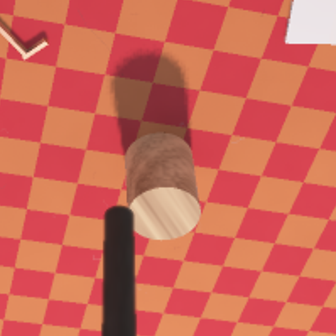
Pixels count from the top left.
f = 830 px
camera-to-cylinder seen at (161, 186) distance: 35 cm
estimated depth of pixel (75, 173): 39 cm
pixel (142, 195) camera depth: 35 cm
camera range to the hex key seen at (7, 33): 33 cm
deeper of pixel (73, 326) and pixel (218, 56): pixel (73, 326)
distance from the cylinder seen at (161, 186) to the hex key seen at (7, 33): 9 cm
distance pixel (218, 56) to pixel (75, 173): 9 cm
